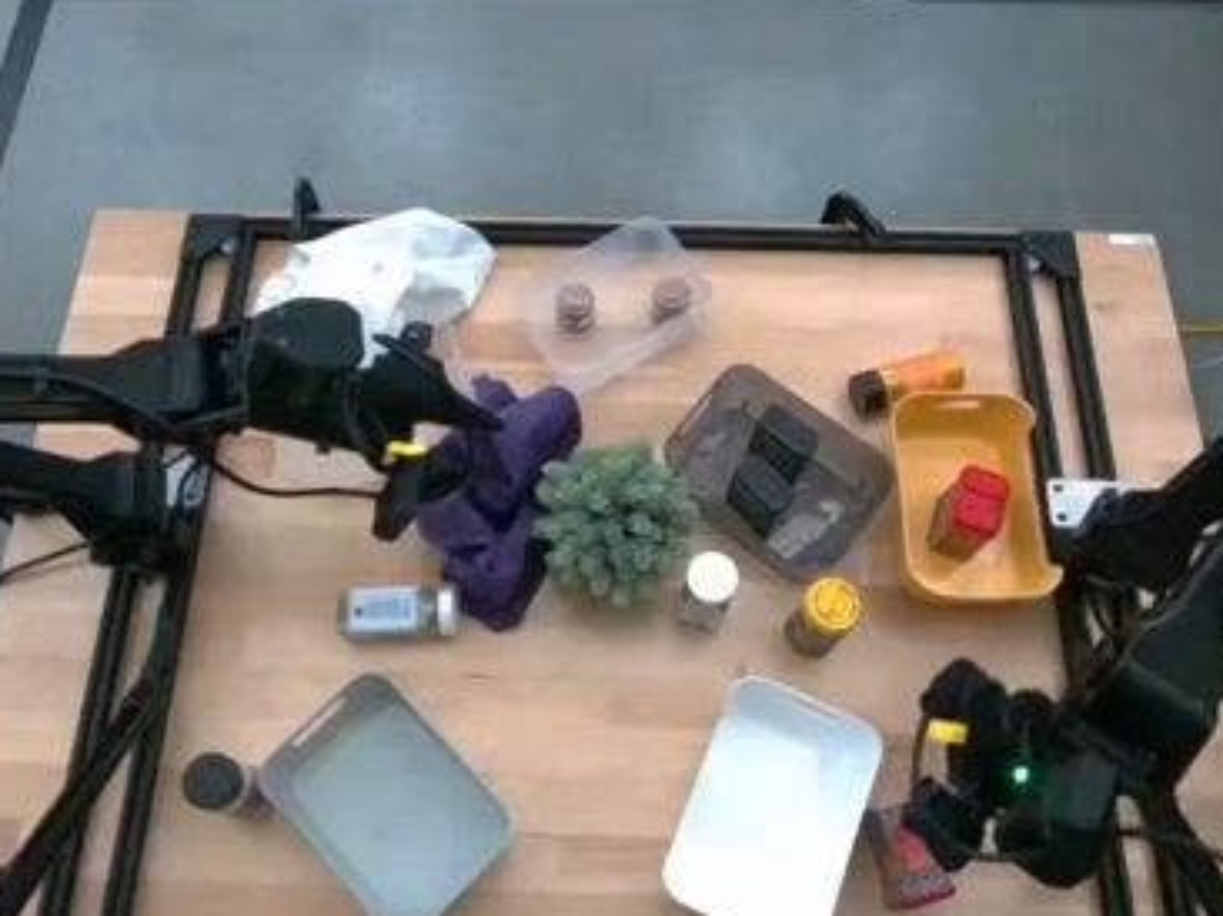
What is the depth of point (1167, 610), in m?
0.678
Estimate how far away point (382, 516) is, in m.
0.797
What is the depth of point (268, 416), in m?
0.793
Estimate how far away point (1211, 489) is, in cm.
82.2
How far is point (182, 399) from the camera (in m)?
0.754
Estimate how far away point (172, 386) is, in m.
0.757
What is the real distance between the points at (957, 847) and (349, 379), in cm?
56.0
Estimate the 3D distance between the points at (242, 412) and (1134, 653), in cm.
61.5
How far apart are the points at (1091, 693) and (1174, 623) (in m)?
0.071
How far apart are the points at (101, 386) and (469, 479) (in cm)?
28.0
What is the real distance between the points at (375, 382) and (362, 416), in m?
0.028
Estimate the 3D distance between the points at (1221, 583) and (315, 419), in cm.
62.8
